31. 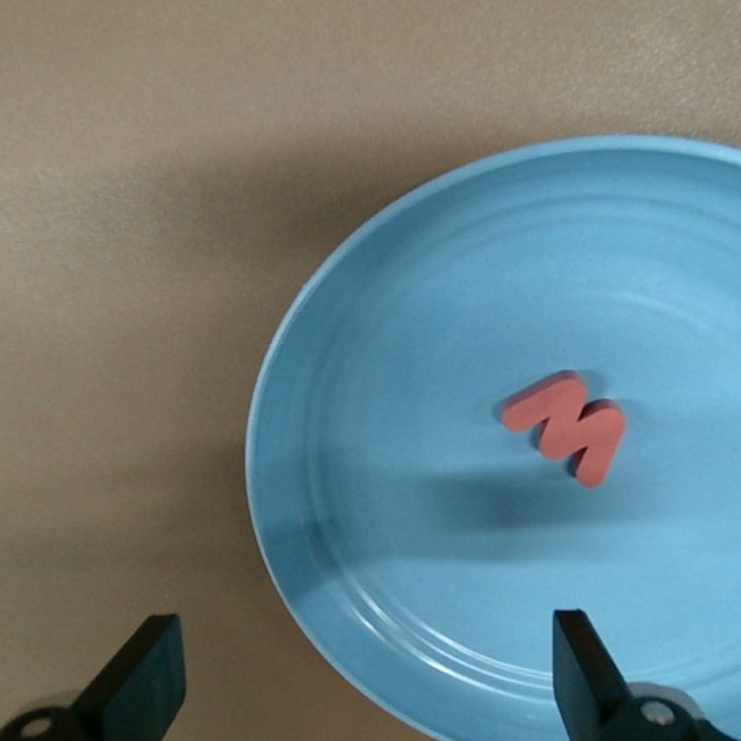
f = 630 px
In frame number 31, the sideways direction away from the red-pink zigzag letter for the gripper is left.
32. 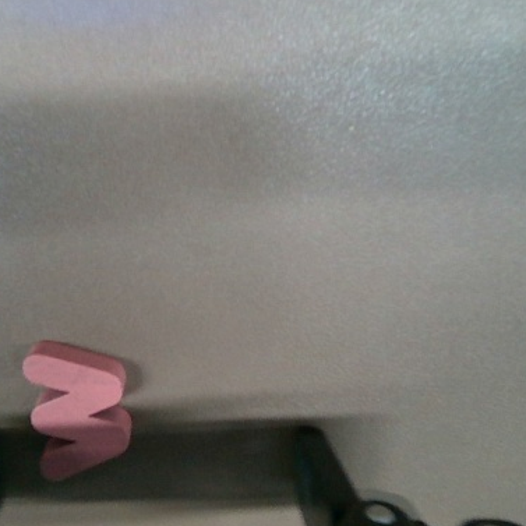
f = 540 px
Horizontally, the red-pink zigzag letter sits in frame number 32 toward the left.
